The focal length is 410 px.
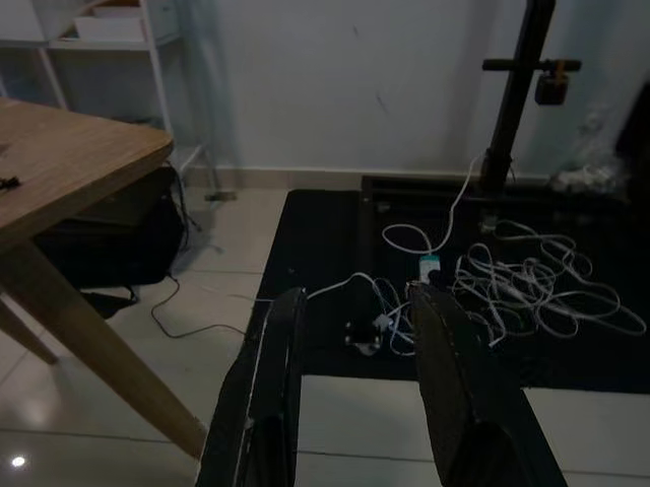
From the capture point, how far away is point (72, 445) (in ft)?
2.813

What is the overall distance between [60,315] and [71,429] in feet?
2.036

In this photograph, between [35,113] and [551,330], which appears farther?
[551,330]

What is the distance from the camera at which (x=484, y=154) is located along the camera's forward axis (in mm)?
1343

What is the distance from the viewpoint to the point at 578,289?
1168 millimetres

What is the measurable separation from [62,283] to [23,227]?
14.3 cm

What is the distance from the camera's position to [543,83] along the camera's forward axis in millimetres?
1137

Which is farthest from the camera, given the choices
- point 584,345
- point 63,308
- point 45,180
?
point 584,345

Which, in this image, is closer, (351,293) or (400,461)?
(400,461)

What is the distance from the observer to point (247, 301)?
1.164 m

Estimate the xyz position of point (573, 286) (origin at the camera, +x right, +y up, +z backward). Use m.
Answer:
(0.709, -0.130, -1.175)

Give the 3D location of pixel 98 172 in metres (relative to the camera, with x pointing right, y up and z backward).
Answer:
(-0.191, 0.058, -0.349)

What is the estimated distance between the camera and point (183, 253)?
1330mm

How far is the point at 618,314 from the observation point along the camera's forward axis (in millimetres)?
1096

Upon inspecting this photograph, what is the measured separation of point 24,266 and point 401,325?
2.821ft

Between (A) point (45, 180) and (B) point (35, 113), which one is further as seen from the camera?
(B) point (35, 113)

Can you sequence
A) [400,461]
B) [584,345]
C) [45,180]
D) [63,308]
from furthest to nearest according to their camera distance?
[584,345] > [400,461] > [63,308] > [45,180]

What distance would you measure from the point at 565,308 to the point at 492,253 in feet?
0.860

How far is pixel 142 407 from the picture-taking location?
0.538m

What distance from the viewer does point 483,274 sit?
1.211m

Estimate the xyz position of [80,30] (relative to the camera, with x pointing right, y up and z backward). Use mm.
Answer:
(-672, 581, -1138)

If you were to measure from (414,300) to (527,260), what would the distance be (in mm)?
1307

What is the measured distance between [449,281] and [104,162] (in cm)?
100.6
